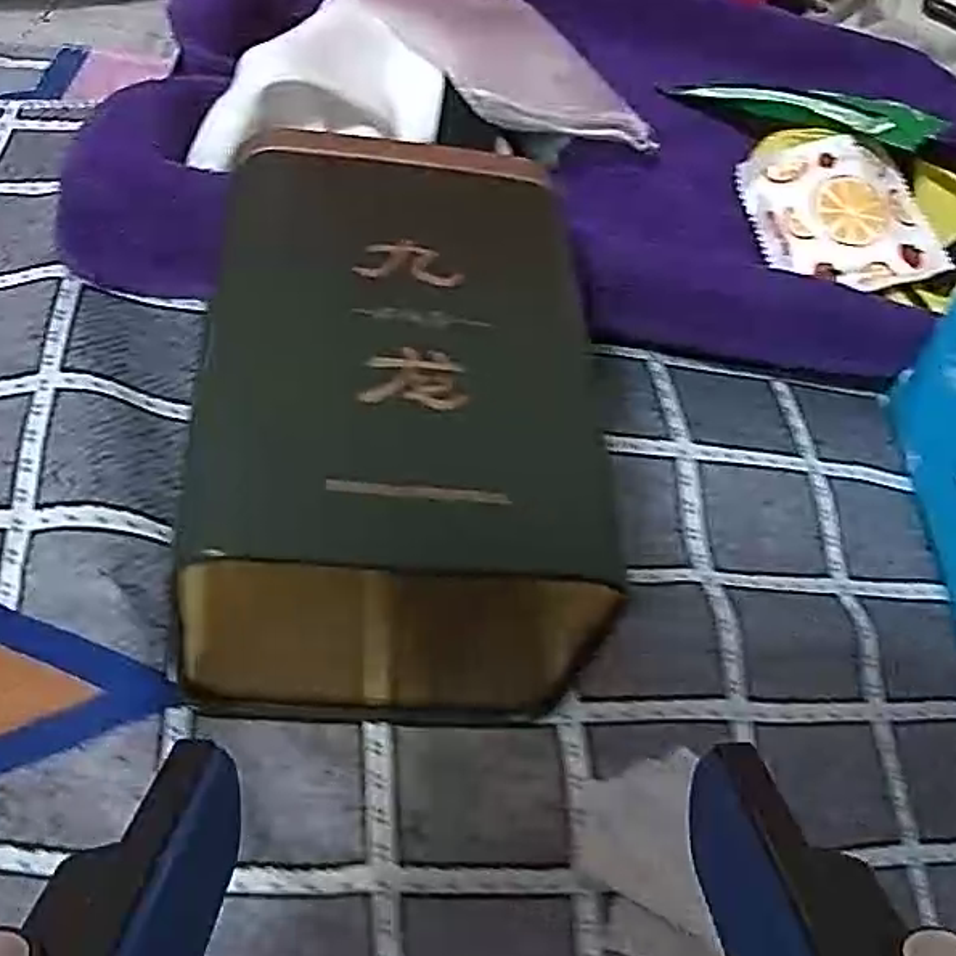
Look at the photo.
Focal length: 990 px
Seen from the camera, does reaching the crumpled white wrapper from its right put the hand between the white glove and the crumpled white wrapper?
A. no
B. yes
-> A. no
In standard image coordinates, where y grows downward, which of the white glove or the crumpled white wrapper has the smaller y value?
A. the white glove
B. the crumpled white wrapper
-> A. the white glove
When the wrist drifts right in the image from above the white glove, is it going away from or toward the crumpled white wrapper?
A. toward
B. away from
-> A. toward
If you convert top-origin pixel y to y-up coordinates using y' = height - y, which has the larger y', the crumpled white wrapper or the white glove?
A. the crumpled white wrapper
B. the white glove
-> B. the white glove
